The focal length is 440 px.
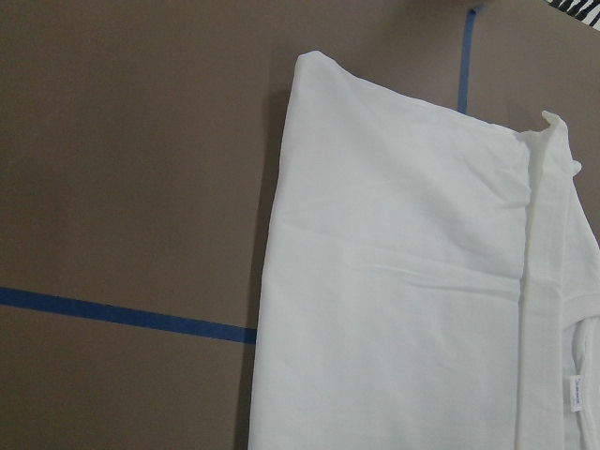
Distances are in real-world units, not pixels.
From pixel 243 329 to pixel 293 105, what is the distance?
170mm

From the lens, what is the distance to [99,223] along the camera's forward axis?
27.9cm

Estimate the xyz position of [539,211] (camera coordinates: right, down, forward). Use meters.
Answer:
(0.225, -0.015, 0.410)

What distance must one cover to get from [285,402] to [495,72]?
0.364m

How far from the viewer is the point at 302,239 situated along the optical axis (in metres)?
0.322

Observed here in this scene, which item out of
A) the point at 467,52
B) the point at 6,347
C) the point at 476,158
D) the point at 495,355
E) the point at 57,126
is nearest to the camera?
the point at 6,347

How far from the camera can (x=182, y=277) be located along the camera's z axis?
0.291 m

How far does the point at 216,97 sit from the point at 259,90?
35 millimetres

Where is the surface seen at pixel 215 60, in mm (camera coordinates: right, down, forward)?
(-64, -126, 329)

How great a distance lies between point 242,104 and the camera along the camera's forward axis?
1.082ft

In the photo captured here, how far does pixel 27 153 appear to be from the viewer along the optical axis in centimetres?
27.3

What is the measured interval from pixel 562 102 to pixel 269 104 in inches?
12.70

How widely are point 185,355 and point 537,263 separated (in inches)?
12.54

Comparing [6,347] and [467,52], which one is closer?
[6,347]

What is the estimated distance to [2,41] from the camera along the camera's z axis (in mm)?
280

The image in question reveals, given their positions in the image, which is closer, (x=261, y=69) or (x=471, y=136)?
(x=261, y=69)

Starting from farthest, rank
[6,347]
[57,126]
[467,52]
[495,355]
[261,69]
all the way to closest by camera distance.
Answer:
[467,52], [495,355], [261,69], [57,126], [6,347]

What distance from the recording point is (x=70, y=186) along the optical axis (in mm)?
278

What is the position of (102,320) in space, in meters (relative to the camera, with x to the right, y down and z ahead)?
(-0.122, 0.057, 0.269)

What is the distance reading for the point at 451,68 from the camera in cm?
41.0

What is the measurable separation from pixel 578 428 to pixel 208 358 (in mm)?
331

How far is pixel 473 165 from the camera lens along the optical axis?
39.2 cm

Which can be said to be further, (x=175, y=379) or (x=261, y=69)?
(x=261, y=69)
